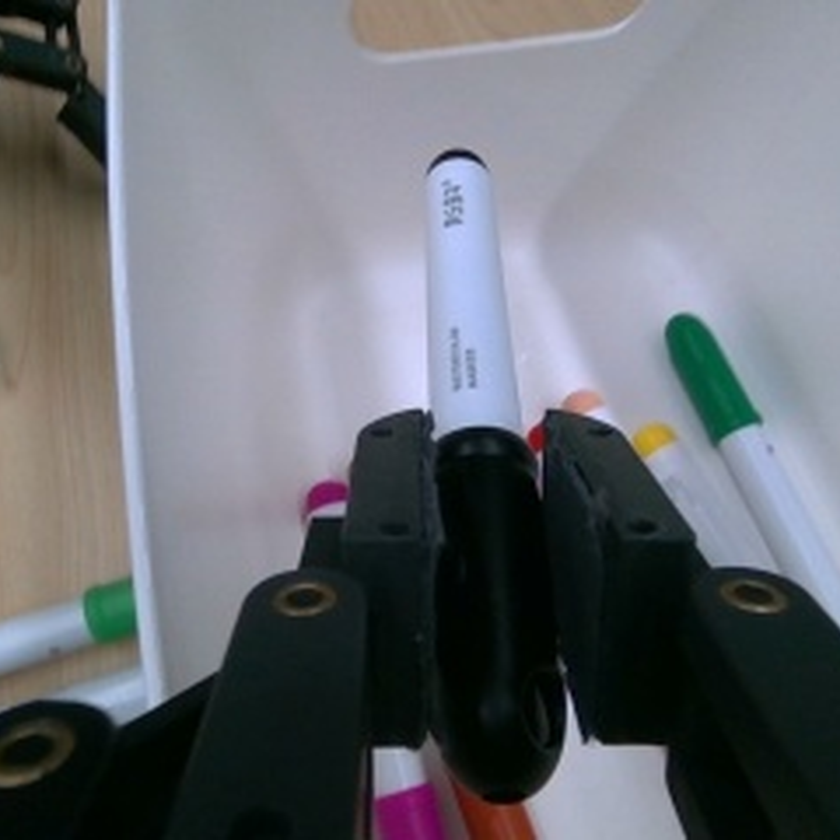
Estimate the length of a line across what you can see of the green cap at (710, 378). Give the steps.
Physical size ≈ 4.4 cm
Edges: (676, 315), (737, 429)
Size in the image = √((737 − 676)² + (429 − 315)²) = 129 px
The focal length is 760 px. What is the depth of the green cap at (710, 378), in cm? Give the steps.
Depth = focal length × physical size / size in the image = 760 × 4.4 / 129 = 25.9 cm
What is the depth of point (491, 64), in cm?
21.8
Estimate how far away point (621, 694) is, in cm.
7.6
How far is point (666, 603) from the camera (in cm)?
7.3
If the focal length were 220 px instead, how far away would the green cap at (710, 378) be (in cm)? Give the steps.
Depth = focal length × physical size / size in the image = 220 × 4.4 / 129 = 7.5 cm
